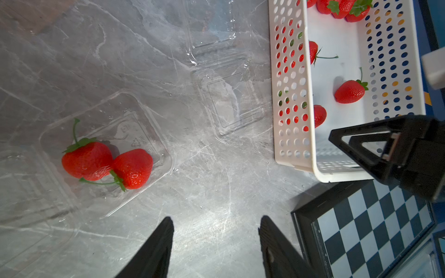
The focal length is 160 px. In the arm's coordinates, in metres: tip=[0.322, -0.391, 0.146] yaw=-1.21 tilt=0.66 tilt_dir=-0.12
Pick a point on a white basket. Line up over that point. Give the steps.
White basket: at (291, 96)
Going straight down, the gripper lands at: (187, 186)
Error right in the image ≈ 0.136 m
Error up in the image ≈ 0.117 m
Image right, in the arm's axes = (cos(yaw), sin(yaw)) = (cos(-1.21), sin(-1.21)) = (0.353, -0.936)
Image up, in the arm's axes = (-sin(yaw), cos(yaw)) = (0.936, 0.353)
Move = error right * image right + error up * image up = 0.136 * (0.353, -0.936) + 0.117 * (0.936, 0.353) = (0.158, -0.086) m
New position = tip + move = (0.322, -0.391) + (0.158, -0.086) = (0.480, -0.477) m
Distance to move = sqrt(0.158^2 + (-0.086)^2) = 0.180 m
Lined up before the move (within 0.02 m)? 0.180 >= 0.02, so no
